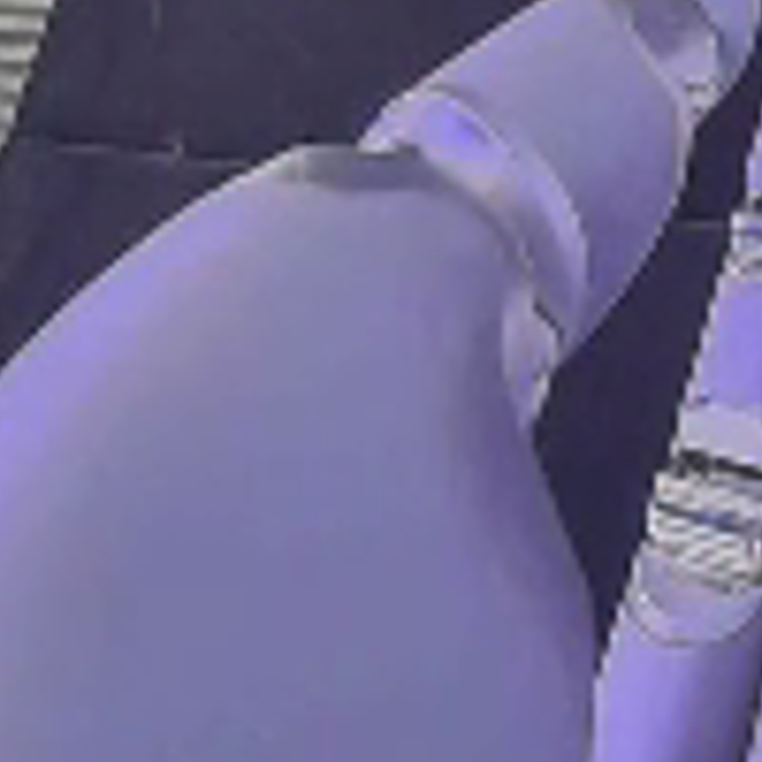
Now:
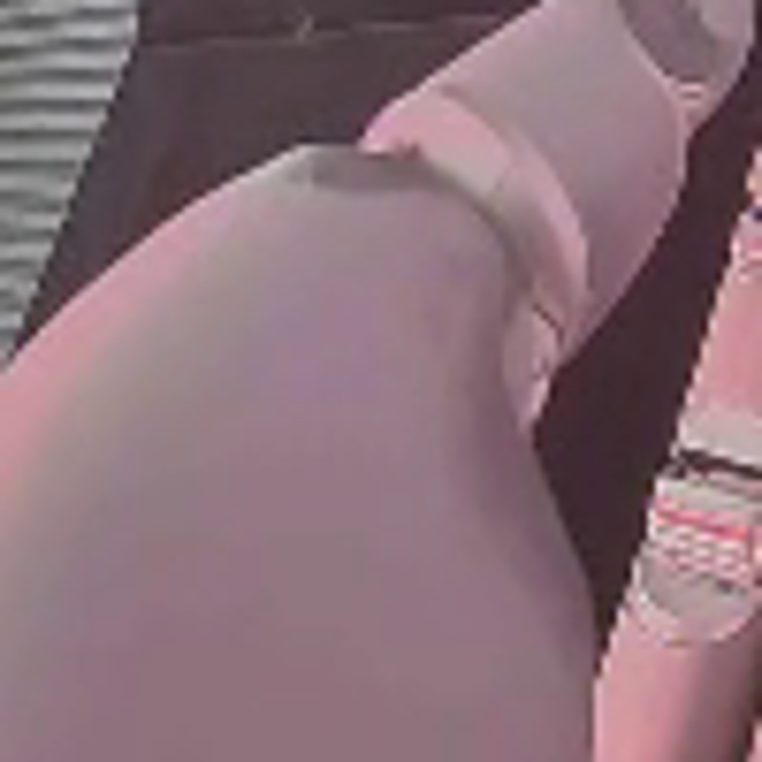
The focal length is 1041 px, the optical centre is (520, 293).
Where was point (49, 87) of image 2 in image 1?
out of view
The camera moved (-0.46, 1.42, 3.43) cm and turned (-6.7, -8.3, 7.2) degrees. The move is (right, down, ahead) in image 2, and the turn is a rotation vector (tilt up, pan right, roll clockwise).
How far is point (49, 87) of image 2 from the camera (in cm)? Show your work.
Match in image 1: out of view, so can't triangulate
Depth by eye: about 124.4 cm
